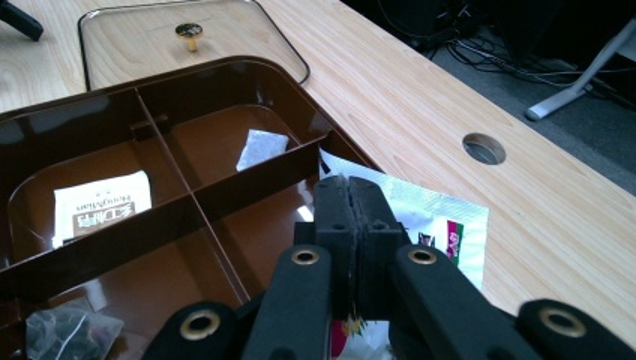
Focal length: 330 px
Estimate the real-world distance between the spot at pixel (342, 270) and the spot at pixel (393, 149). Report lengths in metres. Number only.
0.292
hey which is further back, the spot at pixel (534, 341) or the spot at pixel (393, 149)
spot at pixel (393, 149)
Need the farther of the spot at pixel (336, 227) and the spot at pixel (254, 57) from the camera.
spot at pixel (254, 57)
How far back from the lens is the spot at pixel (27, 276) (metres)? Number only.
0.195
Need the farther of the spot at pixel (342, 270) and the spot at pixel (425, 104) from the camera.
spot at pixel (425, 104)
What is the distance between the spot at pixel (336, 227) and the spot at pixel (534, 341), measured point to point (metres)? Number only.
0.043
